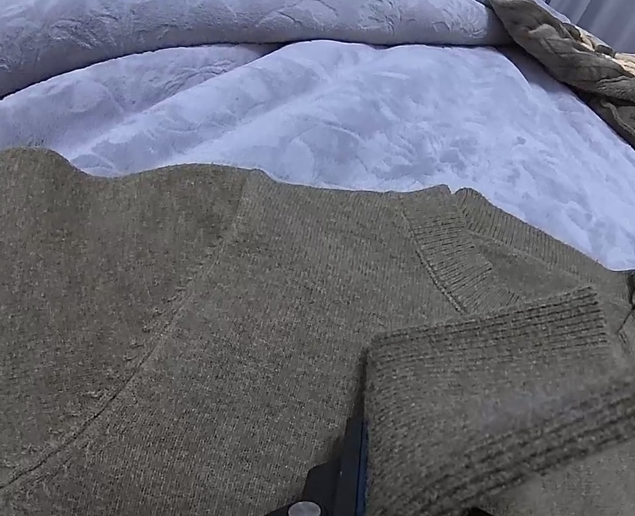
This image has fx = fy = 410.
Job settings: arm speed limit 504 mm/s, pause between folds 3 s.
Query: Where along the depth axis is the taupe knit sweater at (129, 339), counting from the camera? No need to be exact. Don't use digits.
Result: thirteen centimetres
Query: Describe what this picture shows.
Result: A brownish knit sweater with ribbed edges is spread out on pale, textured bedding, with part of a dark gripper at the bottom and another brownish fabric item in the top right corner.
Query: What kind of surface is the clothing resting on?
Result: It is lying on a soft, pale lavender cover with an embossed pattern.
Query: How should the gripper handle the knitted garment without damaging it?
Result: Grip a folded part of the fabric gently and lift slowly so the knit doesn't stretch or snag.
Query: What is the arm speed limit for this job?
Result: 504 mm/s
